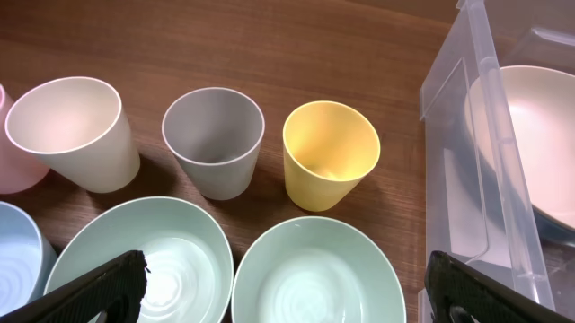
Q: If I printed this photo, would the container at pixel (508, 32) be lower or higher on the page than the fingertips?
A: higher
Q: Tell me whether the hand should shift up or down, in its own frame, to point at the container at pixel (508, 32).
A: up
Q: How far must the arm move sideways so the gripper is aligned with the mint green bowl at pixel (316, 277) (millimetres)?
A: 25 millimetres to the right
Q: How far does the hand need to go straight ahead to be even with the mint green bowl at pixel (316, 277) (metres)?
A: 0.110 metres
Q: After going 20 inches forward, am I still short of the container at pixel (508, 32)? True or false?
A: false
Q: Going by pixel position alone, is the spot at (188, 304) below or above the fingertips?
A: below
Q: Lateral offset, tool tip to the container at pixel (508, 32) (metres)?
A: 0.246 metres to the right
